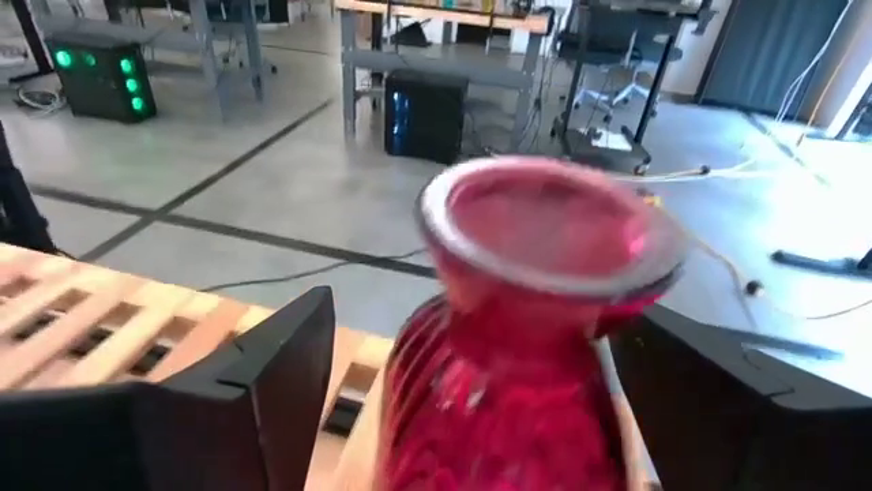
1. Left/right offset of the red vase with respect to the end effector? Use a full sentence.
To be in line with the red vase, the fingertips should slide 4 millimeters to the left.
